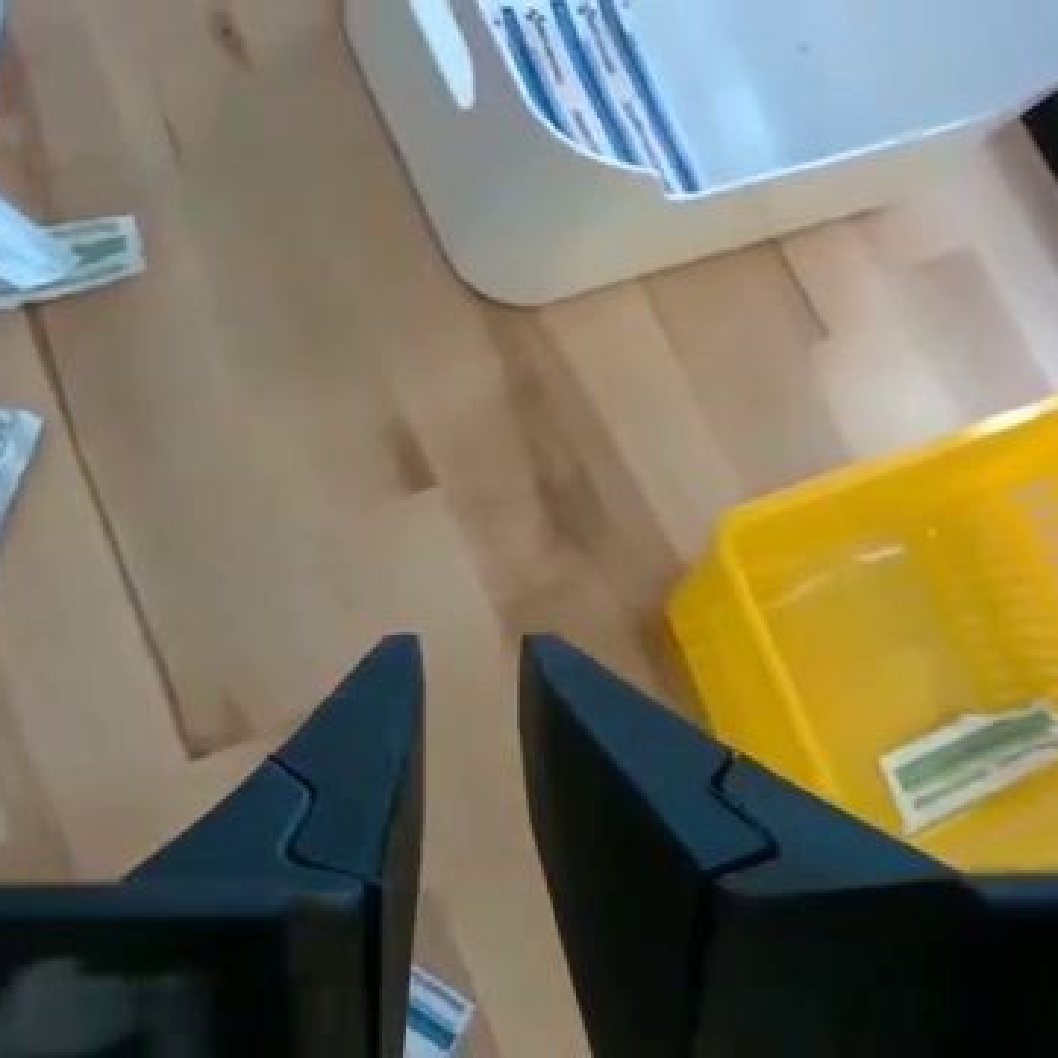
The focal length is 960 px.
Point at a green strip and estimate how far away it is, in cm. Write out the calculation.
Position in the image: (971, 762)
Opposite edges: (959, 719), (995, 793)
Size in pixels = √((995 − 959)² + (793 − 719)²) = 82 px
Actual size ≈ 2.3 cm
Distance = focal length × actual size / size in pixels = 960 × 2.3 / 82 = 26.9 cm
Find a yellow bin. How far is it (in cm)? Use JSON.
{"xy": [965, 621], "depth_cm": 29.0}
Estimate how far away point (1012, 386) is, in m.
0.321
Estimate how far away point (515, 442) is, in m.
0.275
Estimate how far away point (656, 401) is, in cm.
28.9
